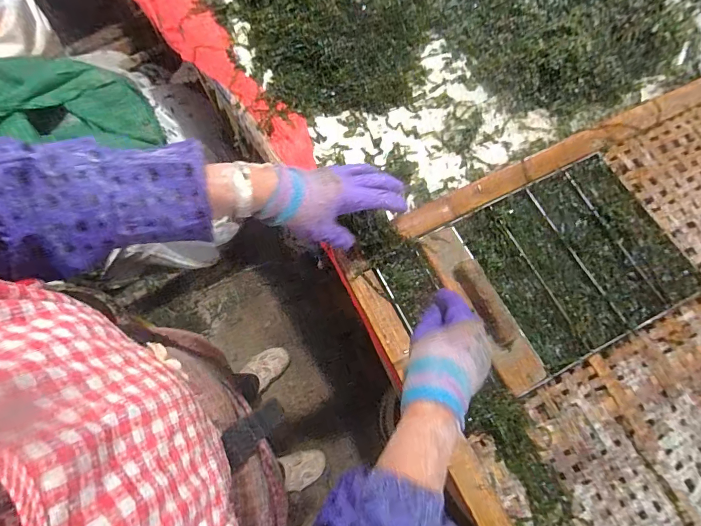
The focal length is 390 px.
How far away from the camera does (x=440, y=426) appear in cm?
32.7

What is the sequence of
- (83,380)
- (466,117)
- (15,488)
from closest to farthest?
(15,488), (83,380), (466,117)

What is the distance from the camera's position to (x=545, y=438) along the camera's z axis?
1.499ft

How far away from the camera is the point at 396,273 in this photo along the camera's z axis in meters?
0.502

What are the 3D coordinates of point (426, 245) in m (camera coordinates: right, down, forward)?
(0.095, -0.022, 0.489)

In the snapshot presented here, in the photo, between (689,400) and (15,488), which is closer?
(15,488)

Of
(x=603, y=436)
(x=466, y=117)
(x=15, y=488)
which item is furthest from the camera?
(x=466, y=117)

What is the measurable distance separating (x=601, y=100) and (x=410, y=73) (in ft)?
1.009

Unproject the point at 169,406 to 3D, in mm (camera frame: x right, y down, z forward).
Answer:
(-105, 83, 222)

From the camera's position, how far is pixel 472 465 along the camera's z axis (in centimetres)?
44.5

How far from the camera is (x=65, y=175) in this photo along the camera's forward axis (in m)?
0.286

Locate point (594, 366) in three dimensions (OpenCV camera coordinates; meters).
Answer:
(0.299, 0.127, 0.482)

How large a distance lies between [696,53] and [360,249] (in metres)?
0.636

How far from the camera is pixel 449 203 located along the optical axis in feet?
1.761

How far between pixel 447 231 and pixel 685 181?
1.177 feet

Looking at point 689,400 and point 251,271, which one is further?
point 251,271

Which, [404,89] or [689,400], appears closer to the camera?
[689,400]

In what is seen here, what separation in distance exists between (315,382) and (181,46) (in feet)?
3.180

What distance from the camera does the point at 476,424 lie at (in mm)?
446

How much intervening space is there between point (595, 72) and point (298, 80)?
47.4 centimetres

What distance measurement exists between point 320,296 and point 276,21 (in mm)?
838

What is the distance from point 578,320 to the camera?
18.44 inches

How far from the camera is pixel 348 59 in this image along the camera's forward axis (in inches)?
26.33
